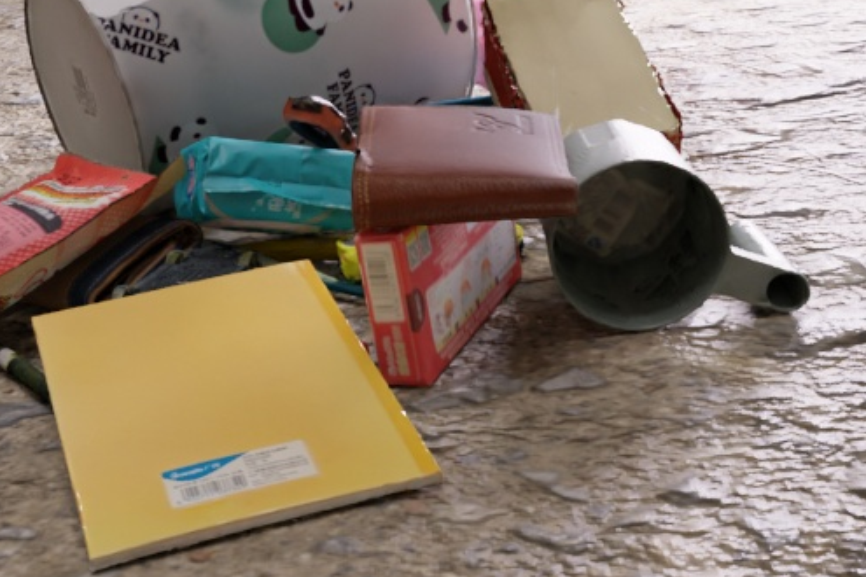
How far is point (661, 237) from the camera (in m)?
0.749
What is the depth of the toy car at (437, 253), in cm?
89.3
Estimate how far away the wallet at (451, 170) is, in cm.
75.2
